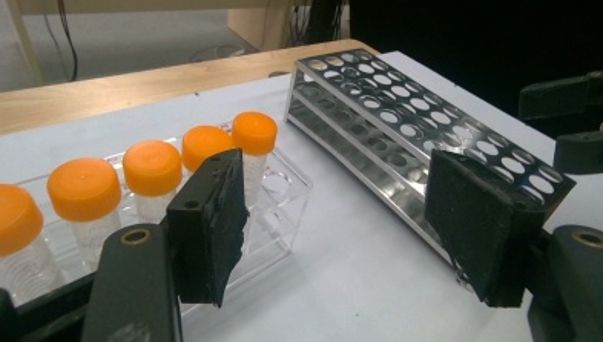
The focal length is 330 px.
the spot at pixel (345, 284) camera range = 9 in
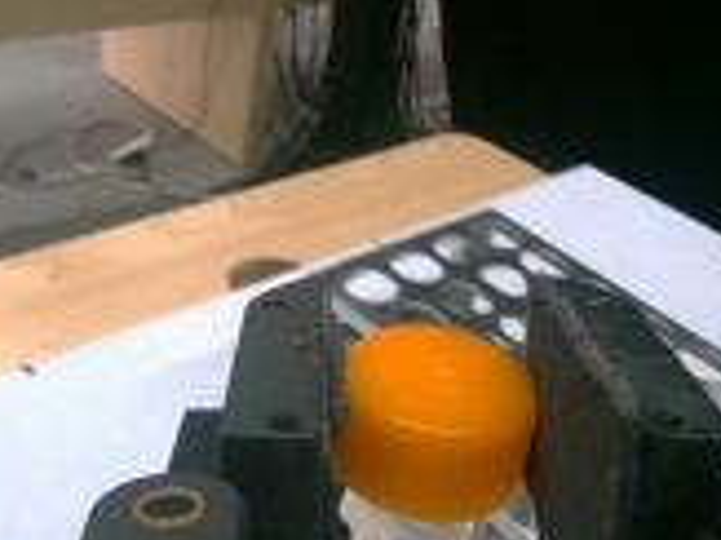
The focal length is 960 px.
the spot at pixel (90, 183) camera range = 75 in
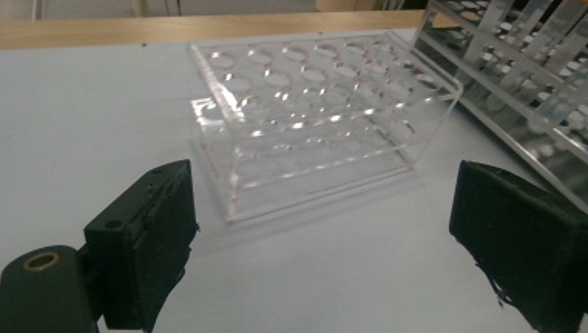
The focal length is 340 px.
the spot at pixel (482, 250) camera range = 4 in
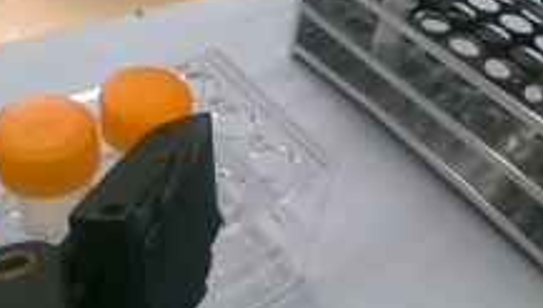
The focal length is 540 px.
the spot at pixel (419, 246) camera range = 10 in
